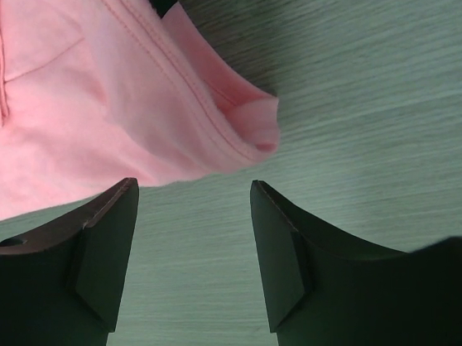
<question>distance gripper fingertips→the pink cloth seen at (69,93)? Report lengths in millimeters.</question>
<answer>95 mm.</answer>
